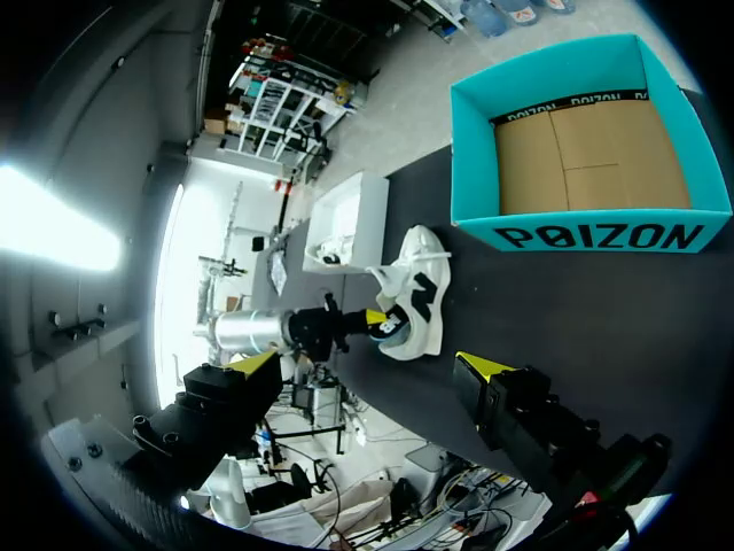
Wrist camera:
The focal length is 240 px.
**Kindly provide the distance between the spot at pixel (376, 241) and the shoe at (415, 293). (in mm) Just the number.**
269

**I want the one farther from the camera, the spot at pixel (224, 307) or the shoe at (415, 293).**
spot at pixel (224, 307)

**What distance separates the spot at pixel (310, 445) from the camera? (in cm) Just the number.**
258.6

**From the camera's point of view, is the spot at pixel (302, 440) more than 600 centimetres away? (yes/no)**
No.

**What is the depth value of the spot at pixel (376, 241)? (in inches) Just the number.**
27.0

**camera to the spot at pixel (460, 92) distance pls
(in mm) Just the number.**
340

